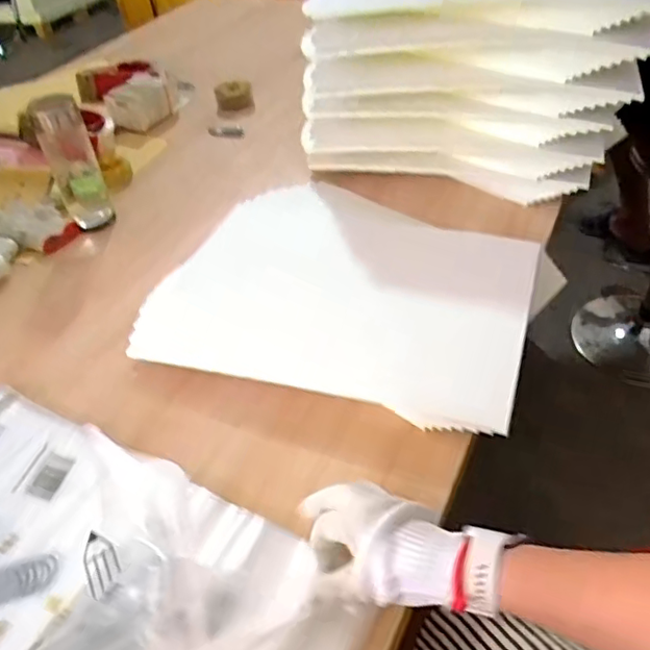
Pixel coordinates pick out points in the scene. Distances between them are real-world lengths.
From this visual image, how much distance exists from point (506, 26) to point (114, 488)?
69.3 cm

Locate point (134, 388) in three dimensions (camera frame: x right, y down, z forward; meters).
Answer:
(-0.213, 0.071, 0.676)

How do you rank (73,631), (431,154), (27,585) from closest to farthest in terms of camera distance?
1. (73,631)
2. (27,585)
3. (431,154)

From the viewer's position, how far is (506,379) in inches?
28.01

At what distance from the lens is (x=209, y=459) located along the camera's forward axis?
60.5cm

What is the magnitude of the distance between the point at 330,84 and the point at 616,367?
1311 millimetres

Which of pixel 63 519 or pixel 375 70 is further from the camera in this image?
pixel 375 70

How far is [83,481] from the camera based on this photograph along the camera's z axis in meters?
0.574

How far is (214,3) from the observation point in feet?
5.475

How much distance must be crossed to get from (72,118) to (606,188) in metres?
2.285

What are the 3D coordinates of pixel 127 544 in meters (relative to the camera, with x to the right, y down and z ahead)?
(-0.169, 0.188, 0.517)

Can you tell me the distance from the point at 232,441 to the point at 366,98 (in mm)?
521

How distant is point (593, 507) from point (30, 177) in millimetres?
1731

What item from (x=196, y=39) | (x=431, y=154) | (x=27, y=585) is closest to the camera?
(x=27, y=585)

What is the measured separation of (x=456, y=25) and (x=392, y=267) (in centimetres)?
32.4

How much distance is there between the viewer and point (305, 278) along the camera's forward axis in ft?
2.641

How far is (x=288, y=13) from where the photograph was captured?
162.7cm

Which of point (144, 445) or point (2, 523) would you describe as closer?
point (2, 523)

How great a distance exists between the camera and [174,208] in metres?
0.994

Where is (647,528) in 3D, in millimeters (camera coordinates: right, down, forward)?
(960, 606, 1796)

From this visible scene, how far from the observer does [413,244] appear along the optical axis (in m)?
0.756

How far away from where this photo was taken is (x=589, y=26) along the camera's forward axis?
71.2cm

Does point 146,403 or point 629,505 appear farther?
point 629,505
